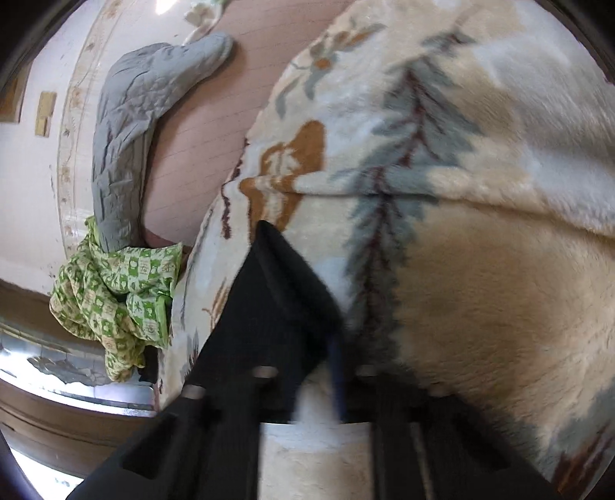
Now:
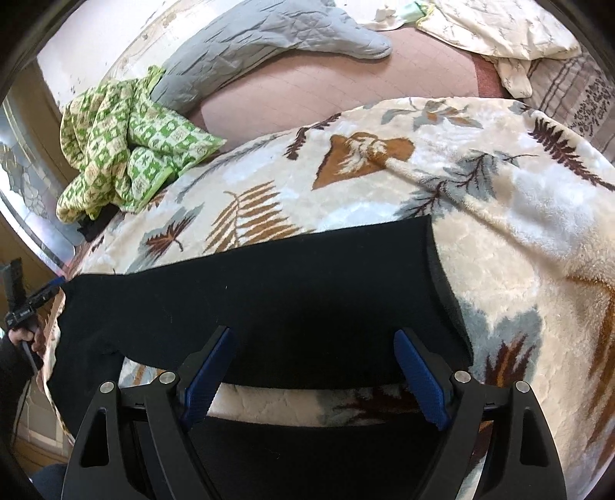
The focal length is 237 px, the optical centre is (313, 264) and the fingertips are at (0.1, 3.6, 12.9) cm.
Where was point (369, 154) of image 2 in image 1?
[276, 188]
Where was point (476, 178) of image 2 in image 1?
[428, 115]
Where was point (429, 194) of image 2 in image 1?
[374, 201]
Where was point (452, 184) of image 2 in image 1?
[393, 163]
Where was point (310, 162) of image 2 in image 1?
[241, 234]
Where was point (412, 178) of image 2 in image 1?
[337, 193]
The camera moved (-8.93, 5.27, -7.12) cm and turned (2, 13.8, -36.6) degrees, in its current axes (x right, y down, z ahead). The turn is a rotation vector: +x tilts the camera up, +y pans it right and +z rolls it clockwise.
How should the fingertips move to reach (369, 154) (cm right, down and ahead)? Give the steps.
Same point in image 1: (276, 188)
Lens distortion: significant, but it mostly cancels in the depth
With the camera's turn undone = (276, 188) rotated by (-2, -13.8, 36.6) degrees = (272, 168)
Shift in x = 272 - 369 = -97 px
Pixels from centre = 272 - 313 = -41 px
Depth = (focal length * move right - pixels from centre * move ahead) / shift = (237 * (-8.93) - (-41) * (-7.12)) / (-97) = (-2116.41 - 291.92) / (-97) = -2408.33 / (-97) = 24.8 cm
Right of the camera: about 6.5 cm
Down from the camera: about -12.8 cm
Offset = (right, down, depth) - fingertips = (6.5, -12.8, 24.8) - (0.1, 3.6, 12.9) = (6.4, -16.4, 11.9) cm
Would closing now pinch that exact spot? no
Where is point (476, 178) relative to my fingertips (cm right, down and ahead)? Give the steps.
Same point in image 1: (428, 115)
Lens distortion: too large to triangulate
Depth: about 17.1 cm
Right of the camera: about 15.1 cm
Down from the camera: about -8.0 cm
Offset = (right, down, depth) - fingertips = (15.1, -8.0, 17.1) - (0.1, 3.6, 12.9) = (15.0, -11.6, 4.2) cm
Would closing now pinch that exact spot? no
